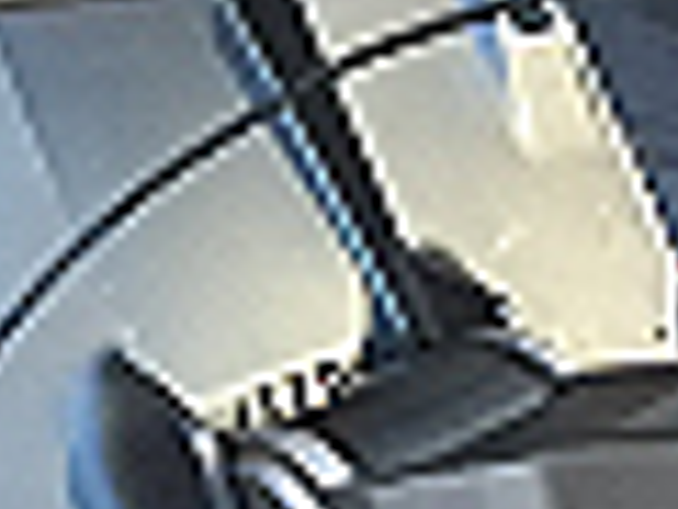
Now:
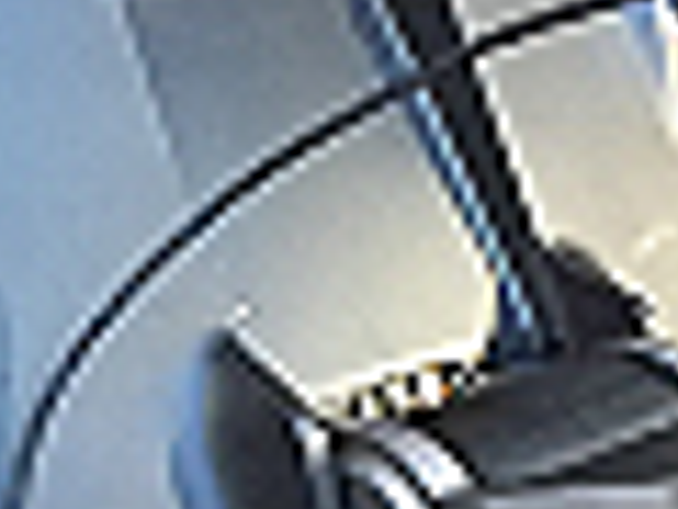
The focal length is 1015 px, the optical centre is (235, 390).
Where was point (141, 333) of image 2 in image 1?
[31, 355]
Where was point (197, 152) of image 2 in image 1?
[75, 177]
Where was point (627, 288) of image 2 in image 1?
[490, 288]
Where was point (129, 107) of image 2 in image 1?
[6, 133]
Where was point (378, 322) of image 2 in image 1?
[259, 331]
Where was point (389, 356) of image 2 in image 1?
[270, 364]
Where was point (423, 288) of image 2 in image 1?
[299, 296]
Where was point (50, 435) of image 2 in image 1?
out of view
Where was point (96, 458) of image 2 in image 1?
out of view
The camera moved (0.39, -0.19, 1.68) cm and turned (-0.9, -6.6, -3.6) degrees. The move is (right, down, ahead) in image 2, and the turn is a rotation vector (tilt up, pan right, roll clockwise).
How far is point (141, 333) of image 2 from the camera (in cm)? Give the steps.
In image 1: (31, 355)
Lens distortion: small
Without the rotation = (31, 355) rotated by (0.9, 6.6, 3.6) degrees = (153, 331)
Parallax in x = 153 - 141 = 12 px
Pixels from centre = 153 - 235 = -82 px
Depth = (focal length · move right - pixels from centre · move ahead) / parallax = (1015 · 0.39 - (-82) · 1.68) / 12 = (395.85 - (-137.76)) / 12 = 533.61 / 12 = 44.5 cm
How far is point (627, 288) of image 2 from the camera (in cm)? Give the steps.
In image 1: (490, 288)
Lens distortion: small
Without the rotation = (490, 288) rotated by (0.9, 6.6, 3.6) degrees = (626, 288)
Parallax in x = 626 - 627 = -1 px, too small to triangulate
Estimated depth ≈ 55.9 cm
